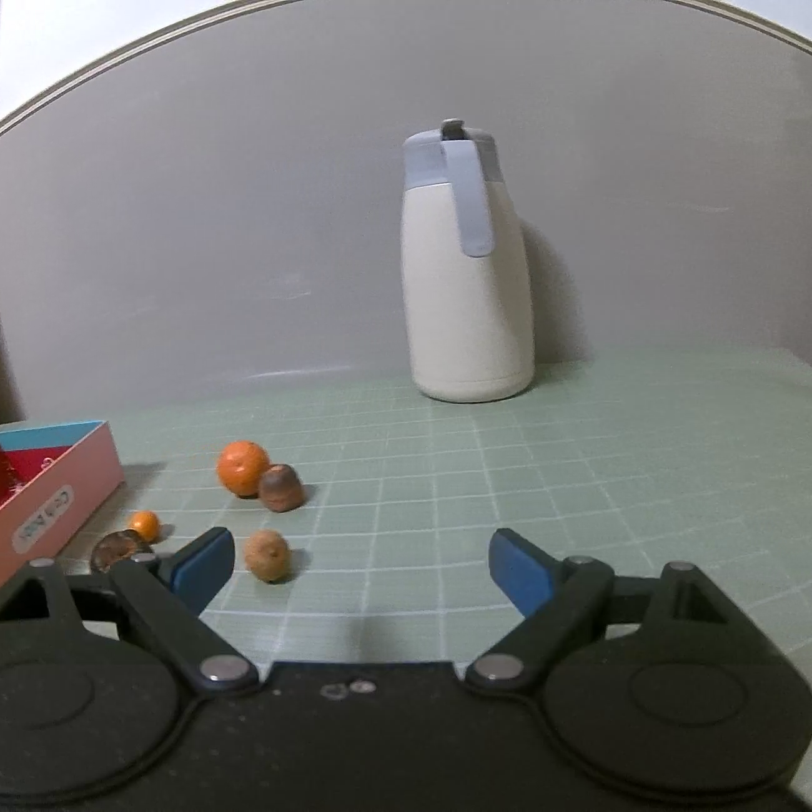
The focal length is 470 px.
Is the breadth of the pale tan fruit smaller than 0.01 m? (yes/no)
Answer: no
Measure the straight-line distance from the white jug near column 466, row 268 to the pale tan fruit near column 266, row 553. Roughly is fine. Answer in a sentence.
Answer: The direct distance between the white jug and the pale tan fruit works out to 0.30 m.
